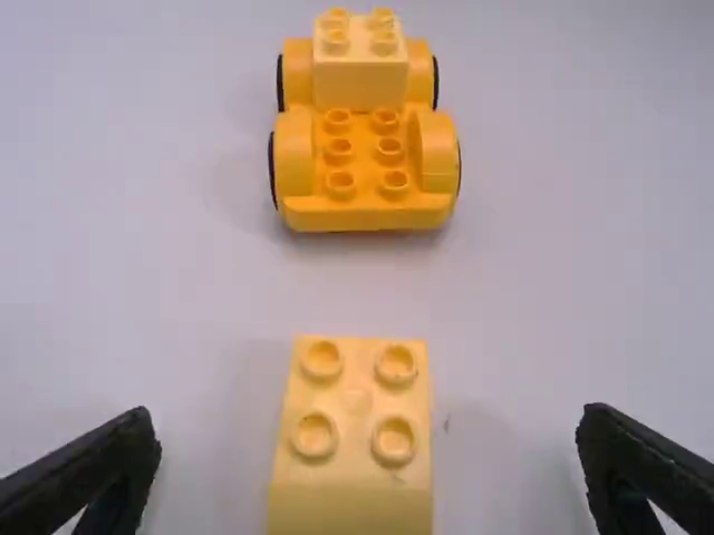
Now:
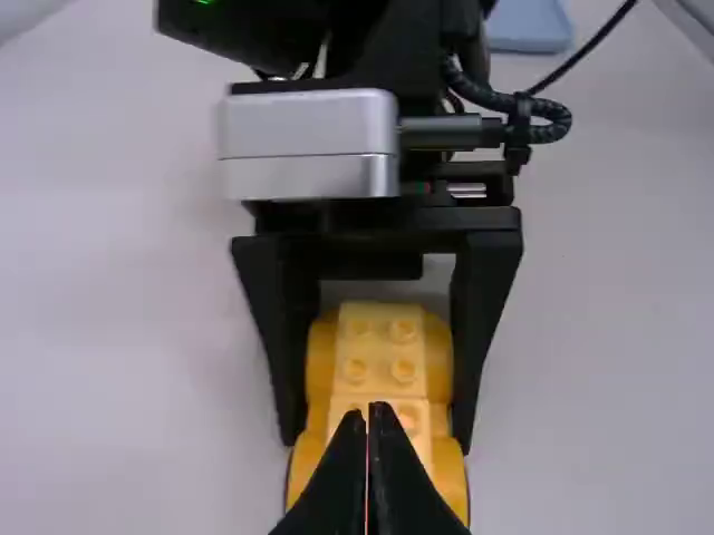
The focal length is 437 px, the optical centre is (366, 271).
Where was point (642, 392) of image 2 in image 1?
[641, 179]
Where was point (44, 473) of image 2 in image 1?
[17, 150]
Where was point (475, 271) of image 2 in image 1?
moved
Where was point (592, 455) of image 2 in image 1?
[571, 216]
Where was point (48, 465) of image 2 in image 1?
[22, 145]
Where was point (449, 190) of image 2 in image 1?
out of view
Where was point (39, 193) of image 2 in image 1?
out of view
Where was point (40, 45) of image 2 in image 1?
out of view
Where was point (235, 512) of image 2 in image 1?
[188, 201]
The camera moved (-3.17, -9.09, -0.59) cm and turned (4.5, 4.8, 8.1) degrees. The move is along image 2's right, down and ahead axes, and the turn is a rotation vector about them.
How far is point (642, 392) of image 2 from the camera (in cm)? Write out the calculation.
Match in image 1: (641, 179)
Lens distortion: small
With the camera's turn undone = (641, 179) rotated by (-4.5, -4.8, -8.1) degrees = (576, 185)
Parallax in y = 185 - 392 = -207 px
Pixels from centre = 185 - 271 = -86 px
Depth = (focal length * move down - pixels from centre * move ahead) / parallax = (437 * (-9.09) - (-86) * (-0.59)) / (-207) = (-3972.33 - 50.74) / (-207) = -4023.07 / (-207) = 19.4 cm
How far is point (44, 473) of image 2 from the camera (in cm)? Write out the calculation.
Match in image 1: (17, 150)
Lens distortion: small
With the camera's turn undone = (17, 150) rotated by (-4.5, -4.8, -8.1) degrees = (-54, 234)
Parallax in y = 234 - 473 = -239 px
Pixels from centre = 234 - 271 = -37 px
Depth = (focal length * move down - pixels from centre * move ahead) / parallax = (437 * (-9.09) - (-37) * (-0.59)) / (-239) = (-3972.33 - 21.83) / (-239) = -3994.16 / (-239) = 16.7 cm
